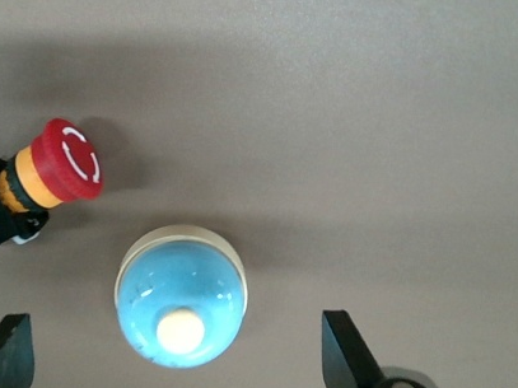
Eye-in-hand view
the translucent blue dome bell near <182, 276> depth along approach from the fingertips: 2.0 in.
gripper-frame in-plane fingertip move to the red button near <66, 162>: Left by 1.8 in / up by 1.8 in.
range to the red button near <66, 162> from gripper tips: 3.1 in.
